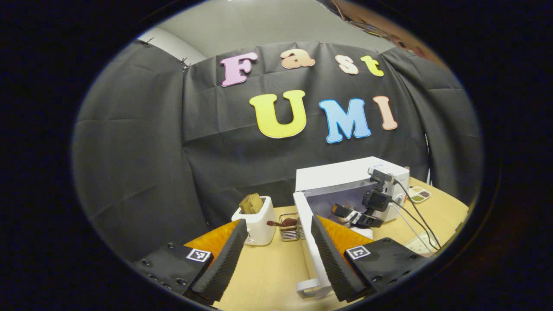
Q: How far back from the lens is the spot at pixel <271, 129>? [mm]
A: 804 millimetres
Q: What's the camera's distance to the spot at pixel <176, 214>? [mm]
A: 584 millimetres
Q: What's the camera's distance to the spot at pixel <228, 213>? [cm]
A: 82.4 centimetres
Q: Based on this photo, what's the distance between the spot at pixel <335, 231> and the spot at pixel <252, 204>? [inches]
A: 18.6 inches
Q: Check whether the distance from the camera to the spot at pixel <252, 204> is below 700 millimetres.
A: yes
